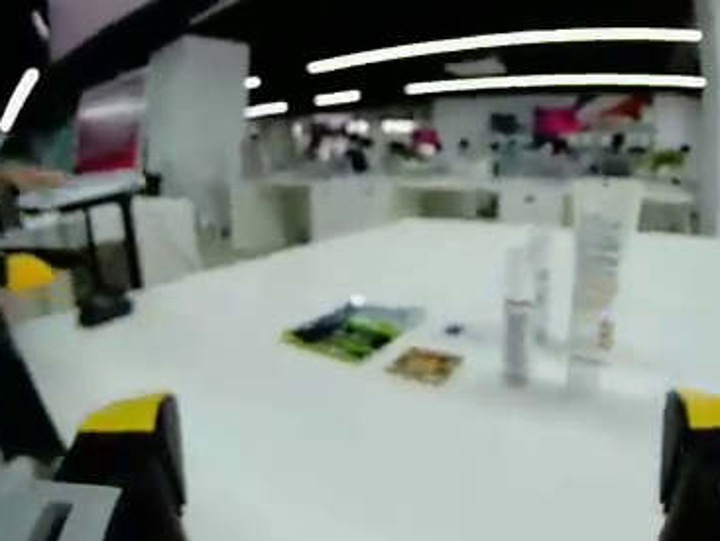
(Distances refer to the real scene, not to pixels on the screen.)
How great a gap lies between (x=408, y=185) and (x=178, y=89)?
2627 mm

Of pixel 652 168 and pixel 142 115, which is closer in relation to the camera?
pixel 142 115

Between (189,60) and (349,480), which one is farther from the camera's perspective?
(189,60)

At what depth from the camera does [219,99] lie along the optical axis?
13.015 feet

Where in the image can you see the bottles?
(595, 284)

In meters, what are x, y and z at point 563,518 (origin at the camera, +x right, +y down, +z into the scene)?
(0.112, 0.154, 0.196)

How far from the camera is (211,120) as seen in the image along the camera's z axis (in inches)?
154.43

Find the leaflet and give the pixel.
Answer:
[355,331]

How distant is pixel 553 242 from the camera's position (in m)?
0.901

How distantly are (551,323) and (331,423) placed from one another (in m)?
0.301

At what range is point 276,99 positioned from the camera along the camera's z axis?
16.456ft

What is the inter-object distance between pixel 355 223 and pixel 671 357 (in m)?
2.712

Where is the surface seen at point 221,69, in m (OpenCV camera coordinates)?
(-1.565, -2.076, 3.942)

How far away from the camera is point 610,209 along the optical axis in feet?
0.905

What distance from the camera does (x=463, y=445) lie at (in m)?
0.285

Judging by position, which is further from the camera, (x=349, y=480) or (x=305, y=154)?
(x=305, y=154)

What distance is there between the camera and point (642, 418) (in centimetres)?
26.6

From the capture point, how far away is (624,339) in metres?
0.399

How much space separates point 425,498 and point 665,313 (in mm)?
423
